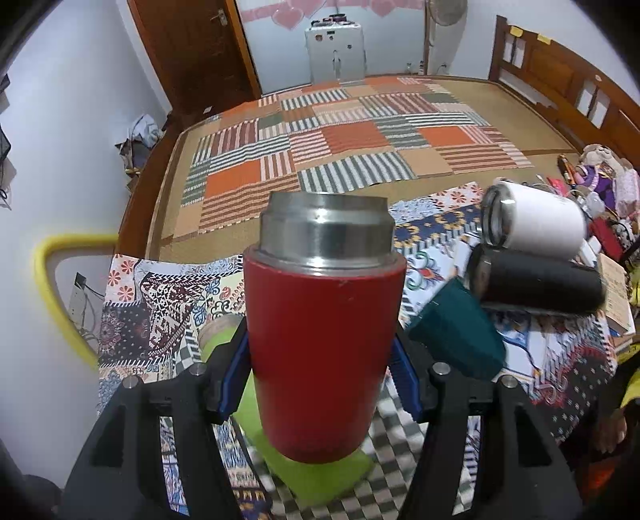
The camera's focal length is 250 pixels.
Between the patterned cloth at (160, 304) and point (422, 439), the lens is nearest to point (422, 439).
Between point (422, 219) and point (383, 89), the lens is nearest to point (422, 219).
Between point (493, 294) and point (383, 353), the lens is nearest to point (383, 353).
Seen from the camera, point (232, 395) lies at a depth of 71 mm.
In camera coordinates, point (486, 387) has a depth of 62 mm.
A string stretched from the patterned cloth at (160, 304) to point (383, 89) would measure 1149 mm.
Measured point to point, point (486, 387) and point (422, 439) are 158 mm apart.
